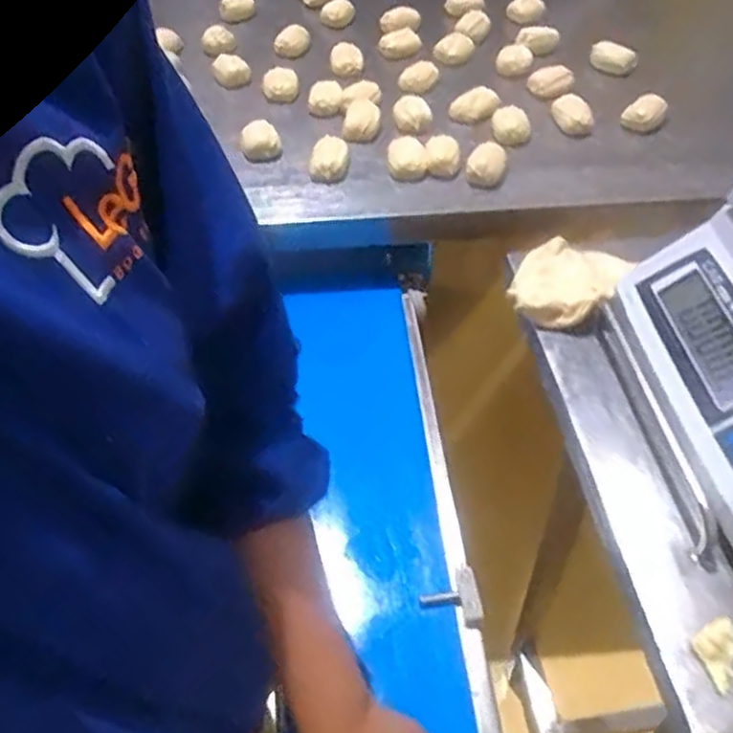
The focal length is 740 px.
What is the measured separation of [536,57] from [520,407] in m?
0.62

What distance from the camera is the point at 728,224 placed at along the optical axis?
0.53 meters

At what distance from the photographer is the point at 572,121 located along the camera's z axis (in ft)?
3.08

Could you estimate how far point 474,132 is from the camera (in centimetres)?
94.9

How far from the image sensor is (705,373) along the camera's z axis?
503mm

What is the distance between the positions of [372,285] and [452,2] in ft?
1.89

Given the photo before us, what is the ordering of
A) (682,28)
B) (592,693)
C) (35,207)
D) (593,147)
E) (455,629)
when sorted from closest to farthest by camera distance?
(35,207)
(455,629)
(593,147)
(592,693)
(682,28)

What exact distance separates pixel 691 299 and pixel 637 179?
0.36 metres

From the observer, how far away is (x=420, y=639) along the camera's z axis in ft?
2.09

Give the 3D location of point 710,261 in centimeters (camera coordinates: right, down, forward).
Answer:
(24.9, -7.6, 53.5)

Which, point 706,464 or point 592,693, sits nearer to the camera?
point 706,464

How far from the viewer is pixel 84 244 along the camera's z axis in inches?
10.29

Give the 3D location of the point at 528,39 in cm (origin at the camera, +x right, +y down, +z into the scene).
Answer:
(23.9, -48.1, 108.8)

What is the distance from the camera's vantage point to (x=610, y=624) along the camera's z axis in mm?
1185

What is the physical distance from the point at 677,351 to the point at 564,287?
0.387ft

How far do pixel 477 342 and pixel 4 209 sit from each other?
1.26m

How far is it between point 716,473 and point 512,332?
3.163 feet

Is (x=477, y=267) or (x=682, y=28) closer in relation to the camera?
(x=477, y=267)

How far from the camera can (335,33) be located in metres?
1.15

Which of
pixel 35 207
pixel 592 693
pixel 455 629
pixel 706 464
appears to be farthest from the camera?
pixel 592 693

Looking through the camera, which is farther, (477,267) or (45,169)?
(477,267)

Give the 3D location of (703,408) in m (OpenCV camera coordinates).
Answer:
(0.226, 0.028, 0.494)

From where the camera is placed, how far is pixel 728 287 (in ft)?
1.70
